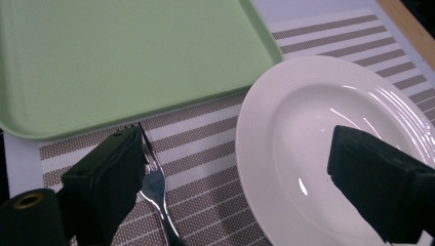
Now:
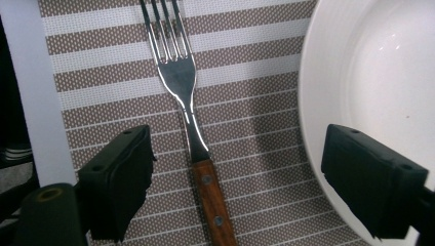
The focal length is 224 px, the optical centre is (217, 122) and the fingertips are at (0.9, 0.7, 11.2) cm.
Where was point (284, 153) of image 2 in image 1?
[247, 230]
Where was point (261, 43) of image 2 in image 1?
[210, 149]
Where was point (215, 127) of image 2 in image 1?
[187, 220]
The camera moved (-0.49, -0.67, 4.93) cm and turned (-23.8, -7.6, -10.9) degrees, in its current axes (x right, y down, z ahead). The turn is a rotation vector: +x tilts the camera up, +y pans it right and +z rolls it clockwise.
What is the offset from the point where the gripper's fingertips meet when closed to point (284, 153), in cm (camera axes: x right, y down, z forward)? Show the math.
In image 1: (247, 230)
Lens distortion: small
Corrected for the turn = (247, 230) rotated by (23.8, 7.6, 10.9) degrees = (262, 137)
Parallax in x = 262 − 284 = -22 px
Pixels from centre = 262 − 217 = 45 px
Depth = (focal length × move right − pixels from centre × move ahead) / parallax = (224 × (-0.49) − 45 × 4.93) / (-22) = (-109.76 − 221.85) / (-22) = -331.61 / (-22) = 15.1 cm
Right of the camera = (x − centre x) × depth / focal length = (284 − 217) × 15.1 / 224 = 4.5 cm
Down from the camera = (y − centre y) × depth / focal length = (153 − 122) × 15.1 / 224 = 2.1 cm
From the fingertips = (right, down, depth) − fingertips = (4.5, 2.1, 15.1) − (0.9, 0.7, 11.2) = (3.6, 1.4, 3.9) cm
Between the fingers? no
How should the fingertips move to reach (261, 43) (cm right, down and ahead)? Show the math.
In image 1: (210, 149)
Lens distortion: small
Corrected for the turn = (210, 149) rotated by (23.8, 7.6, 10.9) degrees = (244, 55)
Parallax in x = 244 − 261 = -17 px
Pixels from centre = 244 − 217 = 27 px
Depth = (focal length × move right − pixels from centre × move ahead) / parallax = (224 × (-0.49) − 27 × 4.93) / (-17) = (-109.76 − 133.11) / (-17) = -242.87 / (-17) = 14.3 cm
Right of the camera = (x − centre x) × depth / focal length = (261 − 217) × 14.3 / 224 = 2.8 cm
Down from the camera = (y − centre y) × depth / focal length = (43 − 122) × 14.3 / 224 = -5.0 cm
From the fingertips = (right, down, depth) − fingertips = (2.8, -5.0, 14.3) − (0.9, 0.7, 11.2) = (1.9, -5.7, 3.1) cm
Between the fingers? no
